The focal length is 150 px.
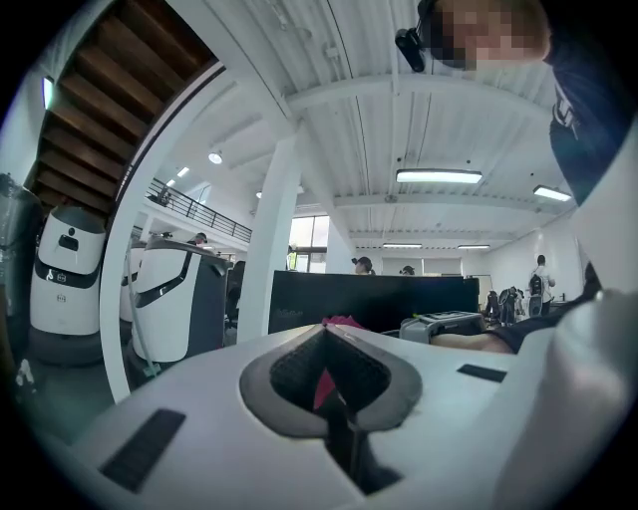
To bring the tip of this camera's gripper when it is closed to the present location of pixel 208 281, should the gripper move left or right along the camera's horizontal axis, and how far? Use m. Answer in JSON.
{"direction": "left", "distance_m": 0.880}

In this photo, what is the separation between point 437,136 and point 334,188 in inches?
71.12

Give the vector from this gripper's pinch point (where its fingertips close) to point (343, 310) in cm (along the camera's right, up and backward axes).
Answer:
(2.8, -4.7, -13.2)

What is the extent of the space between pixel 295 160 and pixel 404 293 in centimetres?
151.3

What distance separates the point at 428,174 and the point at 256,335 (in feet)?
7.96

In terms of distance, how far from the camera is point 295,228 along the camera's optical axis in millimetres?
7534

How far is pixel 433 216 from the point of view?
306.2 centimetres

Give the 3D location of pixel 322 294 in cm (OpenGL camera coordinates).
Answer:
(0.1, -7.6, -25.6)

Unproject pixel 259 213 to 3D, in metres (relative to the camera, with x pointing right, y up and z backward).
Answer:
(-0.525, 0.314, -1.195)

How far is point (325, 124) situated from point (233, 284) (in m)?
2.34

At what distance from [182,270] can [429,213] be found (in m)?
4.15

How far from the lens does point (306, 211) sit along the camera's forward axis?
7.29m

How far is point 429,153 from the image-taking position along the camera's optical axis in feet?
5.11

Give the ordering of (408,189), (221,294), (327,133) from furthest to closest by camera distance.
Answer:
(408,189) → (327,133) → (221,294)

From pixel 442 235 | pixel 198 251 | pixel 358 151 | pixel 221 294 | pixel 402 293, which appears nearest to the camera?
pixel 402 293

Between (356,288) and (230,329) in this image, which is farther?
(230,329)

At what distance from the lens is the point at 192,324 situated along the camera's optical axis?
0.82 metres

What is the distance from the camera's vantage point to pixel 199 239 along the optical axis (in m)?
2.57

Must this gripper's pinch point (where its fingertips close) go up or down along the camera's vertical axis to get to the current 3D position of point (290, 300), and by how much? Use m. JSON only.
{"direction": "down", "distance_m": 0.038}

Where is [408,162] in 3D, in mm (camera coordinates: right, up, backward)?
(1219, 1250, -1786)

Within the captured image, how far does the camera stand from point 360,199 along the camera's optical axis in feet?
8.82

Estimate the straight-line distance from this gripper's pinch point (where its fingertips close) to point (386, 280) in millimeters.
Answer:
160

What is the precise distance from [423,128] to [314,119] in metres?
1.26

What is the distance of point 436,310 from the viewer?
206 millimetres

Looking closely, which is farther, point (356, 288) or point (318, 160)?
point (318, 160)

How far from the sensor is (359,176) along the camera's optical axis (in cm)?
226.3

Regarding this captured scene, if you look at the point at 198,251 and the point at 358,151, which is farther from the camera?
the point at 358,151
